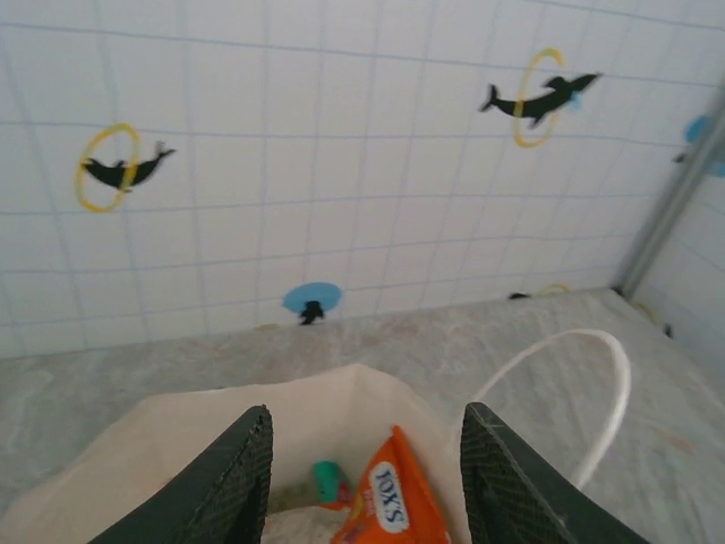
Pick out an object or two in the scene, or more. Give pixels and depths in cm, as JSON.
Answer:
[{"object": "teal packet", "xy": [329, 479], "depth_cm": 30.4}, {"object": "white loop handle", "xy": [620, 385], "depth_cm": 61.8}]

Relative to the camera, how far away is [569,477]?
1.664ft

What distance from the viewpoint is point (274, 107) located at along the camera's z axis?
492mm

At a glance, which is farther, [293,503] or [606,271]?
[606,271]

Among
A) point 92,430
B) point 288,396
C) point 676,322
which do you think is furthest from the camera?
point 676,322

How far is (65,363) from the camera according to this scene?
21.62 inches

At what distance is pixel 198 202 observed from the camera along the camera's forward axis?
20.79 inches

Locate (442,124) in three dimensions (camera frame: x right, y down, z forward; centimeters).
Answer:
(10.4, -19.3, 57.0)

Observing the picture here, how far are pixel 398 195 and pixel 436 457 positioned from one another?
433 millimetres

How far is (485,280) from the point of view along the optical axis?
0.769 meters

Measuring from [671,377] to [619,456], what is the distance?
0.210 meters

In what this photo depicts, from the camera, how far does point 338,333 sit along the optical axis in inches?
25.78

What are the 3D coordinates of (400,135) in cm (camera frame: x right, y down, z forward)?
(5.0, -17.5, 56.1)

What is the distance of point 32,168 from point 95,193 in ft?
0.196

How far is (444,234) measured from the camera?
2.228ft

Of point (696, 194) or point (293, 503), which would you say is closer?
point (293, 503)

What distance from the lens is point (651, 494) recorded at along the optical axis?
1.649 feet

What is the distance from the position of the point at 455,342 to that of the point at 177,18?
1.751 ft
